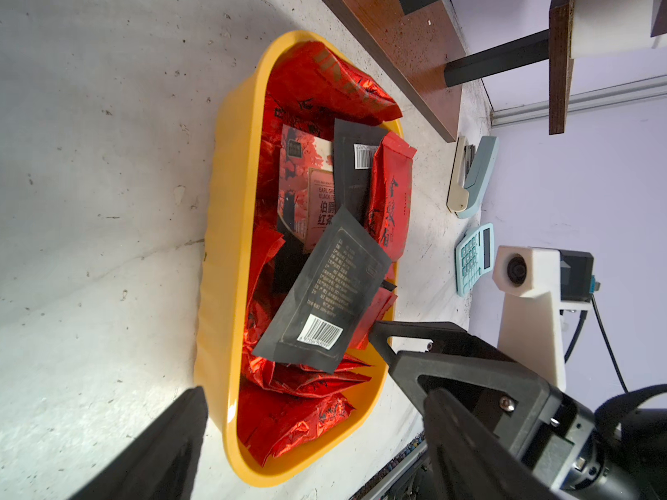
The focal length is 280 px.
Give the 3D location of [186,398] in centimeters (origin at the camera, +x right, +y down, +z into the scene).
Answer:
(-4.4, 4.2, 8.3)

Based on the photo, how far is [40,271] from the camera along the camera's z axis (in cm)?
12.2

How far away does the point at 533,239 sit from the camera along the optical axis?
711mm

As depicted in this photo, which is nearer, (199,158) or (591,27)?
(199,158)

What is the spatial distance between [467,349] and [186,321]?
0.667 feet

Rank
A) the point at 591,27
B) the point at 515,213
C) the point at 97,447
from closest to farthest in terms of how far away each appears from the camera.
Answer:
the point at 97,447 → the point at 591,27 → the point at 515,213

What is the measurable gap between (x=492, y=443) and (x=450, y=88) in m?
0.512

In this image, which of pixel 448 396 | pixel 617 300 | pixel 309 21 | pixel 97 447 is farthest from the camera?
pixel 617 300

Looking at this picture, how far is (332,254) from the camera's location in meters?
0.163

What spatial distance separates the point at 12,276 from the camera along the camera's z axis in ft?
0.380

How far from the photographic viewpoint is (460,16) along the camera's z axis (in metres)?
0.506

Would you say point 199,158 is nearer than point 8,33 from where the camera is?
No

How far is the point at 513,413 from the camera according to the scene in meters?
0.163

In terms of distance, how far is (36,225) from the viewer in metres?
0.121

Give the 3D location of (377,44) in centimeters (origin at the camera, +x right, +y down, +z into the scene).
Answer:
(4.6, -20.4, 29.7)

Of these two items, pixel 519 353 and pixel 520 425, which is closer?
pixel 520 425

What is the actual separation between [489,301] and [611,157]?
1.282ft

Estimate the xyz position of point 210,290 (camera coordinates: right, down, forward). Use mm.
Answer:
(-71, 22, 158)

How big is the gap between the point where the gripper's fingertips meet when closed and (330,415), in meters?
0.122

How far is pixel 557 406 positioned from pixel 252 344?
0.570 ft

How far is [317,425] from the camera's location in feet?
0.632

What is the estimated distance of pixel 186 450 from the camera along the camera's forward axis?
7.9 cm

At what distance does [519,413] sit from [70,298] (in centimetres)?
24.2

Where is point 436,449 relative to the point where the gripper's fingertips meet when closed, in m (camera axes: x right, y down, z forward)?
(0.038, 0.011, -0.003)

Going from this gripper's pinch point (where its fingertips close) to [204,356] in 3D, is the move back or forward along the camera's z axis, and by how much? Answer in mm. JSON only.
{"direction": "forward", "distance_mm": 66}

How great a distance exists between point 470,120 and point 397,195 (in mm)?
523

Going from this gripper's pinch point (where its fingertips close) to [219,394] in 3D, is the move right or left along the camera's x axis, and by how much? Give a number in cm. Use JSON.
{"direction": "left", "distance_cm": 5.3}
